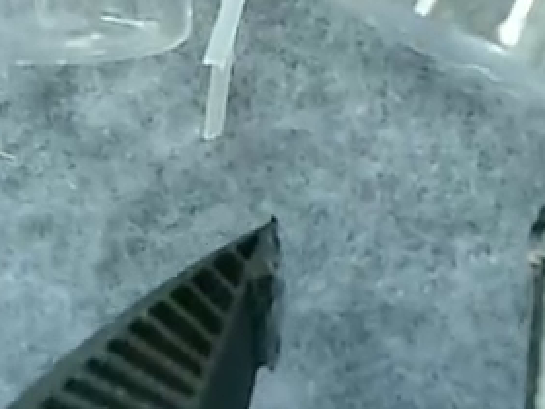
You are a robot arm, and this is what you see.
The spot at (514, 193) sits 126mm from the camera.
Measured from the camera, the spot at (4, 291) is 149mm away.
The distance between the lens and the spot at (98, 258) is 144mm.
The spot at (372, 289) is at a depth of 133mm.
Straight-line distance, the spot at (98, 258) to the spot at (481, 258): 61mm.
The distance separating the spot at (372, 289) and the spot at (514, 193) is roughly 25mm.
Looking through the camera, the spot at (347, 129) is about 132mm away.
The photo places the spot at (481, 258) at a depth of 128mm.
